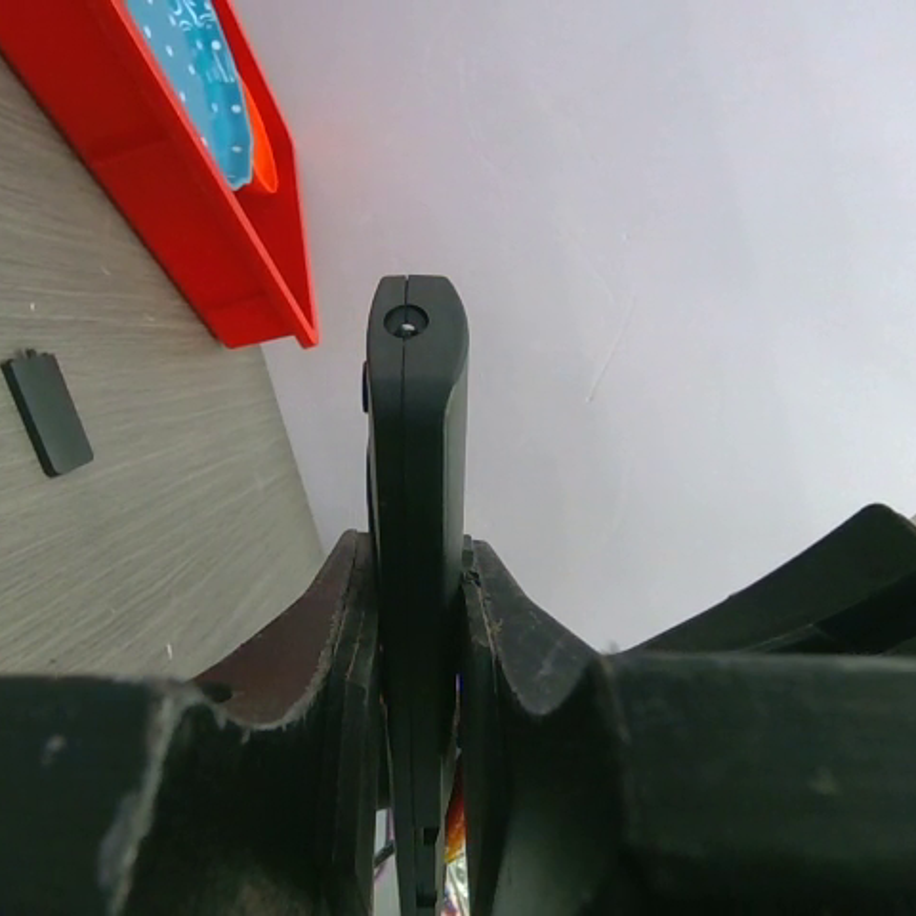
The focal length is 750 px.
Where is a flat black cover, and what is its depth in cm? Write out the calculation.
Pixel: (48, 413)
Edges: (22, 349), (70, 469)
Apparent span = sqrt((70 - 22)**2 + (469 - 349)**2) = 129 px
True span ~ 6.1 cm
Distance = focal length * true span / apparent span = 750 * 6.1 / 129 = 35.5 cm
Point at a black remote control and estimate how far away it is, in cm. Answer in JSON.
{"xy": [418, 441], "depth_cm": 9.1}
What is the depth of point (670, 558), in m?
0.80
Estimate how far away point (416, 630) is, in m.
0.11
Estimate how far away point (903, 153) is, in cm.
72.5
